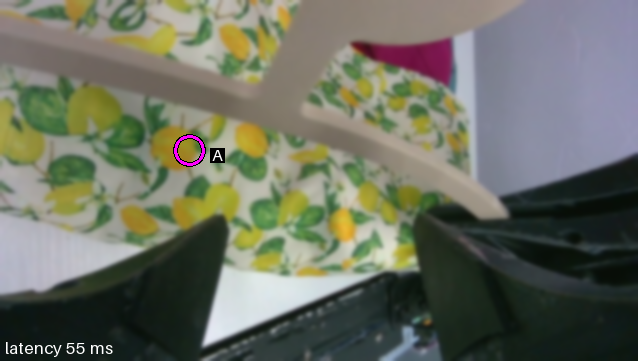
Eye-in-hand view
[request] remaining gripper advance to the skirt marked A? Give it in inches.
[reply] 1.9
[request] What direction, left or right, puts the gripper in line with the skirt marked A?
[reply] left
